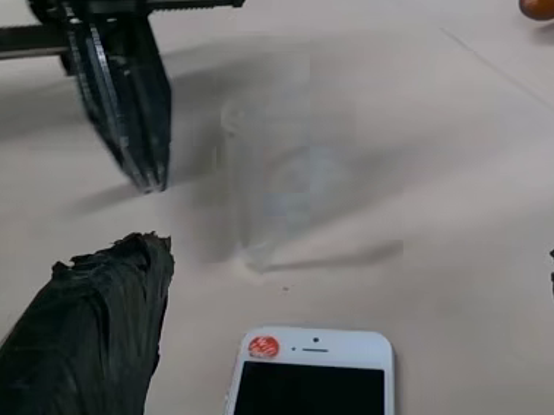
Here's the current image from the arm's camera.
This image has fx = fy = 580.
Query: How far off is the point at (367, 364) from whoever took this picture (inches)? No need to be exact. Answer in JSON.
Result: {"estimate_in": 8}
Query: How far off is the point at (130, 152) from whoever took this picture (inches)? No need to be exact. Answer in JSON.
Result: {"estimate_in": 9}
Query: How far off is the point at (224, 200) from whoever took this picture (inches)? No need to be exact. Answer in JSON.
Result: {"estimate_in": 10}
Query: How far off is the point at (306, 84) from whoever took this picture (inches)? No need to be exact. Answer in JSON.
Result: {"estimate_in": 13}
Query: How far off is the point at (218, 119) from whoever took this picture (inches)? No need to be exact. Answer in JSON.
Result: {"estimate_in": 12}
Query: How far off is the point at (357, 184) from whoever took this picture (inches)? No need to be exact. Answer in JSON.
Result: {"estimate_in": 10}
